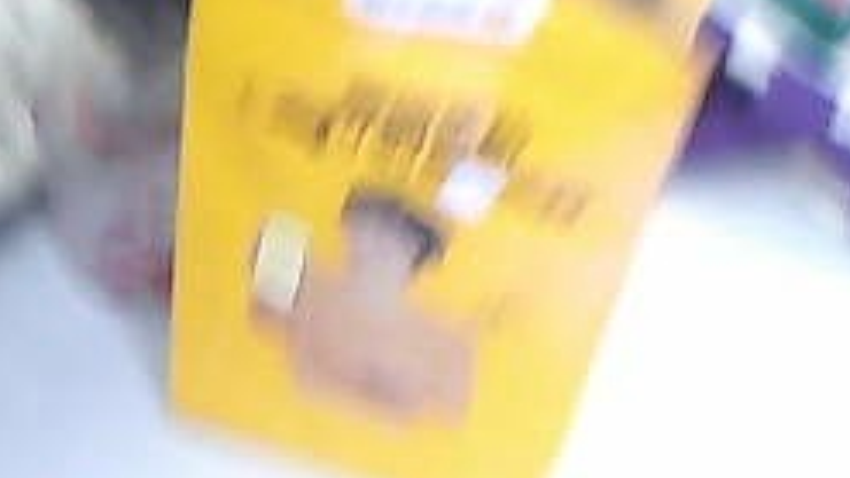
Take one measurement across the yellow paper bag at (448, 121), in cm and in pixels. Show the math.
Physical span ≈ 14.5 cm
Edge pixels: (192, 20), (653, 202)
Span in the image = √((653 - 192)² + (202 - 20)²) = 496 px
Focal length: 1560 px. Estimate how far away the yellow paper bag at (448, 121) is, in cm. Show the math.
Distance = focal length × physical span / span in the image = 1560 × 14.5 / 496 = 45.6 cm
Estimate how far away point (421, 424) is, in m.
0.570
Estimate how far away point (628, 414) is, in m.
0.668
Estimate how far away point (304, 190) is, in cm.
49.4
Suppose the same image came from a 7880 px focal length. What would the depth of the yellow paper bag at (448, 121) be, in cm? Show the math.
Distance = focal length × physical span / span in the image = 7880 × 14.5 / 496 = 230.4 cm
